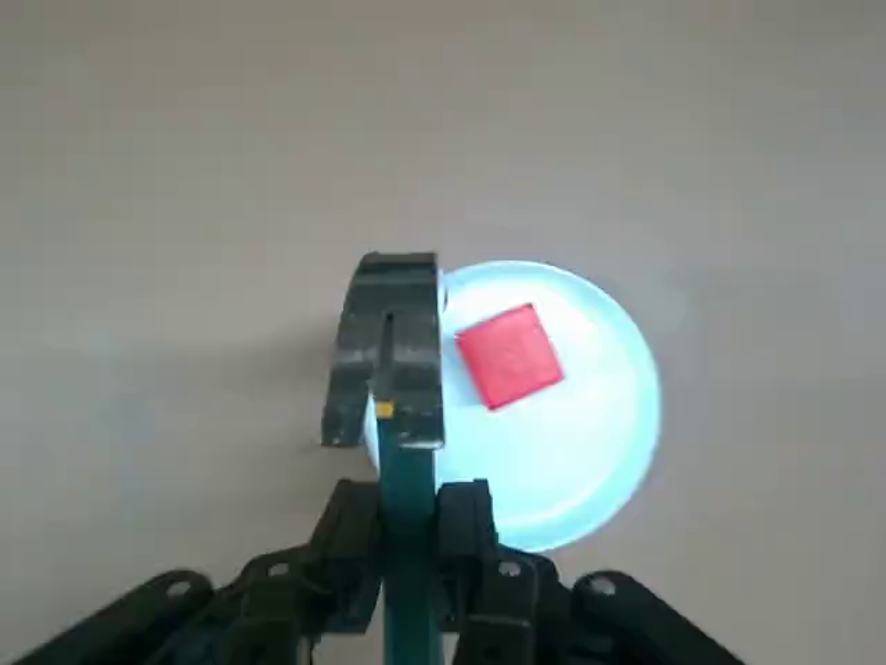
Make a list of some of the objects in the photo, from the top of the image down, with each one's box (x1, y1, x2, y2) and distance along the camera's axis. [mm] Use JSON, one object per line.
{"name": "light blue plate", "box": [436, 262, 660, 551], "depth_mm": 344}
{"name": "red cube", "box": [457, 303, 563, 410], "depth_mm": 297}

